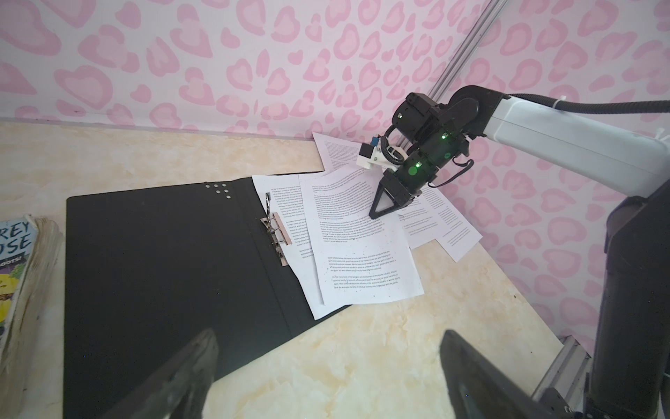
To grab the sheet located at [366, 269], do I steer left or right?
Right, judging by the image.
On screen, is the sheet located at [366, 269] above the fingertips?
Yes.
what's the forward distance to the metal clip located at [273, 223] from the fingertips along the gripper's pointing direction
The metal clip located at [273, 223]: 33.4 centimetres.
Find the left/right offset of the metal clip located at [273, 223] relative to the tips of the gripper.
9.8 centimetres left, more or less.
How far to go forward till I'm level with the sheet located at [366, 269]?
Looks like 31.0 centimetres.
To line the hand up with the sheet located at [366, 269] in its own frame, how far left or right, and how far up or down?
Move 8.5 centimetres right and 22.7 centimetres down.
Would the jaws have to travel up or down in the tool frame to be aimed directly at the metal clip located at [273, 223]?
Move down.
